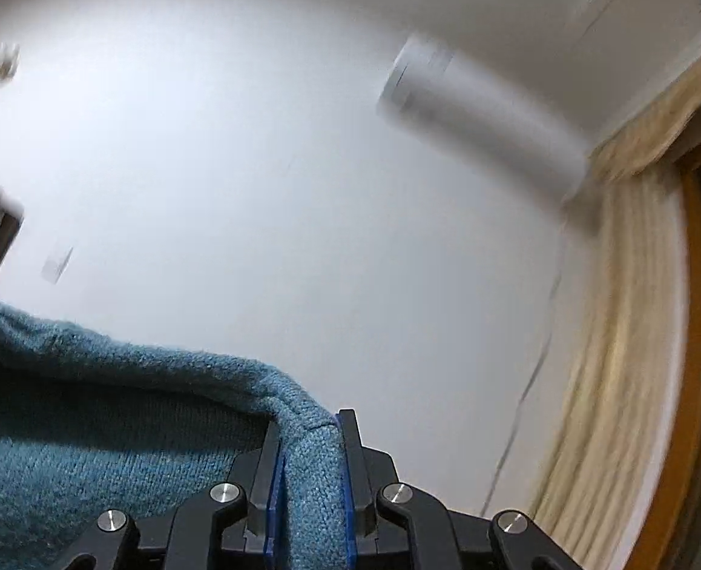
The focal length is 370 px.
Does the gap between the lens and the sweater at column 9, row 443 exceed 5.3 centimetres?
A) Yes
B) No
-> A)
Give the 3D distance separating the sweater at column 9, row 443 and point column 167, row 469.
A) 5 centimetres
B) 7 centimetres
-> B)
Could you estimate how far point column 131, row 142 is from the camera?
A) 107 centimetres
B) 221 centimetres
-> A)
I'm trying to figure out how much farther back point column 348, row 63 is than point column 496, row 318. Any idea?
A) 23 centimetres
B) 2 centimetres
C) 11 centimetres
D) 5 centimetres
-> A)
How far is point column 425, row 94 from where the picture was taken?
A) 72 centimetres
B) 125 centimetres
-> B)
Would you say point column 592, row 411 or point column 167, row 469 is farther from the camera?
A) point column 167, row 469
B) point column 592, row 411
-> B)
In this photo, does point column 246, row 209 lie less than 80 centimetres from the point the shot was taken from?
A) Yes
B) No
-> B)
